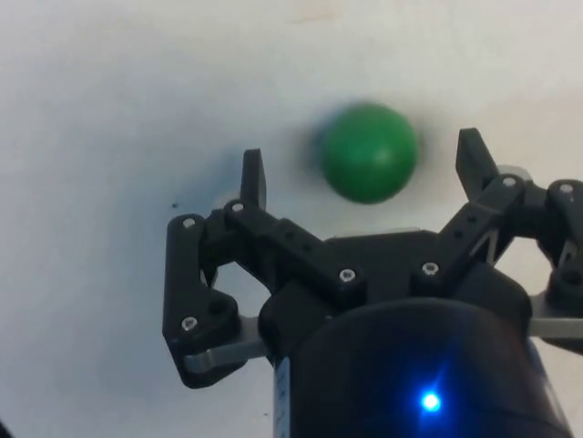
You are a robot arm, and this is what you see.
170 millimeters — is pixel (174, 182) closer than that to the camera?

No

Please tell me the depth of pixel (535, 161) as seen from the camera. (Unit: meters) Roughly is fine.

About 0.29 meters

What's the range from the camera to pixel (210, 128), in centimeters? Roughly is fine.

About 27 centimeters

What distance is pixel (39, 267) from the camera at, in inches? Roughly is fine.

About 12 inches

